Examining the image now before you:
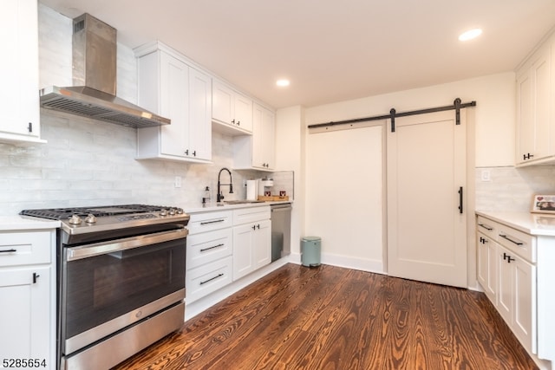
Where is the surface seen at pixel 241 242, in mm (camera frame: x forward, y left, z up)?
(2803, 391, -622)

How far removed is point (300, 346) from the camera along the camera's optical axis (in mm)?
1821

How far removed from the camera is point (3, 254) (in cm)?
126

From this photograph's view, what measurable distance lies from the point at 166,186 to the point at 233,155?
1.18 metres

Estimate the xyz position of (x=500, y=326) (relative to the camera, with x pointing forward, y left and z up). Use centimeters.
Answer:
(207, -179, -113)

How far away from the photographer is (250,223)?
2934mm

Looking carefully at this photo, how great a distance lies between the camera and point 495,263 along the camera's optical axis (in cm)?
221

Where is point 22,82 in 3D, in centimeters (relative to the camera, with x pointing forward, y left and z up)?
(148, 146, 59)

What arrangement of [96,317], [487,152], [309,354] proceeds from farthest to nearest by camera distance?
[487,152], [309,354], [96,317]

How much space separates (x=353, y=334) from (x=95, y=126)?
2.58 m

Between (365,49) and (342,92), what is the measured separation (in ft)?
3.32

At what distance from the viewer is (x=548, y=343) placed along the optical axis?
1523mm

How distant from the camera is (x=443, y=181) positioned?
3006 millimetres

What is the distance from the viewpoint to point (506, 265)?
1975mm

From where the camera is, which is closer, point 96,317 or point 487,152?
point 96,317

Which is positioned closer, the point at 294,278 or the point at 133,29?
the point at 133,29

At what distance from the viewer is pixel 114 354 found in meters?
1.54

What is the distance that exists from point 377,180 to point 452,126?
1027mm

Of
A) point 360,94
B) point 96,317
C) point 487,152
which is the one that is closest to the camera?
point 96,317

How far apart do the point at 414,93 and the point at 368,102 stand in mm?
540

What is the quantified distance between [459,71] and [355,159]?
1.47 metres

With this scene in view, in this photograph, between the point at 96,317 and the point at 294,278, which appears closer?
the point at 96,317

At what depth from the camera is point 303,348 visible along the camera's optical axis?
179 cm
